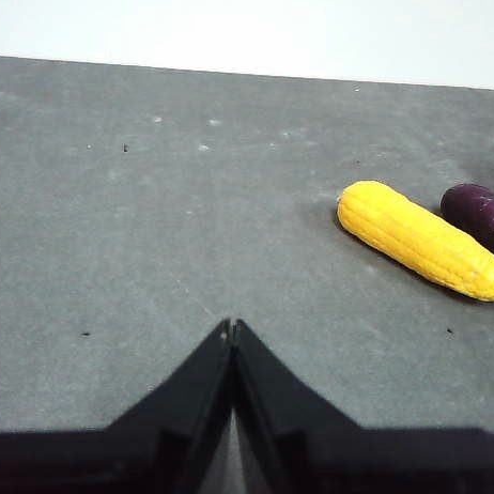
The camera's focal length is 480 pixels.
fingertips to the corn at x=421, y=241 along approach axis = 0.19 m
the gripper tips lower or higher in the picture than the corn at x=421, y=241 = lower
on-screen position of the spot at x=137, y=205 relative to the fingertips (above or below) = above
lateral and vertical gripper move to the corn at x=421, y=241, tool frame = 0.13 m right / 0.05 m down
